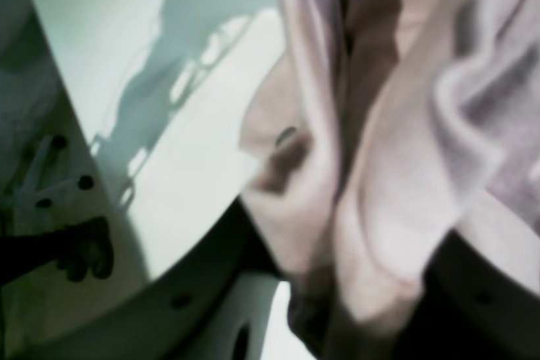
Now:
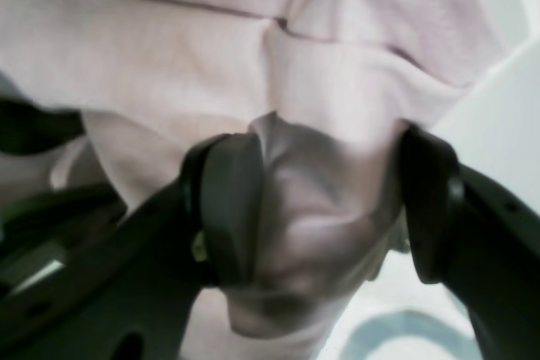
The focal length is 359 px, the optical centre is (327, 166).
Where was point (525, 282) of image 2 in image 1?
on the gripper
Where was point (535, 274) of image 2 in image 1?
on the gripper
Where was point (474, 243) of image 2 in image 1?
on the gripper
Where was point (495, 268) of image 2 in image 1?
on the gripper
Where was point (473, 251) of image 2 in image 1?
on the gripper
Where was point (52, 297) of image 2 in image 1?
on the gripper
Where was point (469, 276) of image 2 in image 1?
on the gripper
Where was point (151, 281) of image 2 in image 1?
on the gripper
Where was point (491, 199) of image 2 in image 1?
on the gripper
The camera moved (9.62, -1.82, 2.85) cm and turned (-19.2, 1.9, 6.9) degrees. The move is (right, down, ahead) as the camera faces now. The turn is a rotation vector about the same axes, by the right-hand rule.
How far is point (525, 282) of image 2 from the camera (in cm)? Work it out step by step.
Match in image 1: it moves with the camera, so can't triangulate
Estimated depth ≈ 6.3 cm
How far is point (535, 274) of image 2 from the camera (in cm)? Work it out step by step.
Match in image 1: it moves with the camera, so can't triangulate
Estimated depth ≈ 6.0 cm
